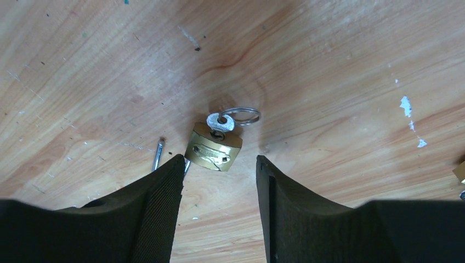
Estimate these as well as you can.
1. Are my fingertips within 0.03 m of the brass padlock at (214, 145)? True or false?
true
